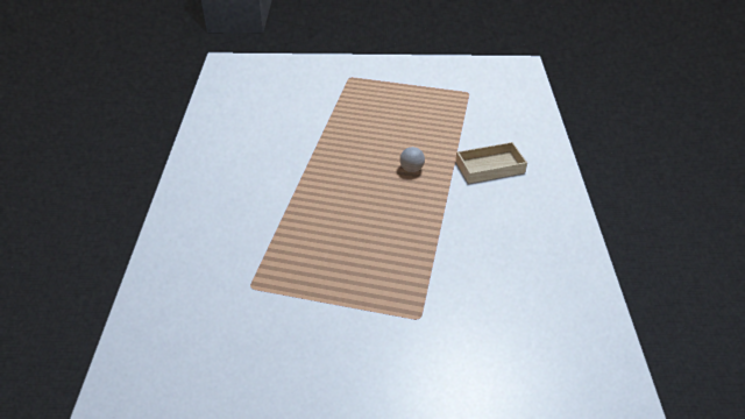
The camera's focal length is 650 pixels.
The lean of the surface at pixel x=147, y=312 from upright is 90°.
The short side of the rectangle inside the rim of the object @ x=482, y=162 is 51 mm.
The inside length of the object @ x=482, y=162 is 92 mm.
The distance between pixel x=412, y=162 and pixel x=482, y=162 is 123 mm.
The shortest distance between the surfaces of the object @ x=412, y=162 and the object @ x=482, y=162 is 55 mm.
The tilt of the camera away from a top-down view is 47°.
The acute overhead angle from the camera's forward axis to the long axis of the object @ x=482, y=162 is 74°.
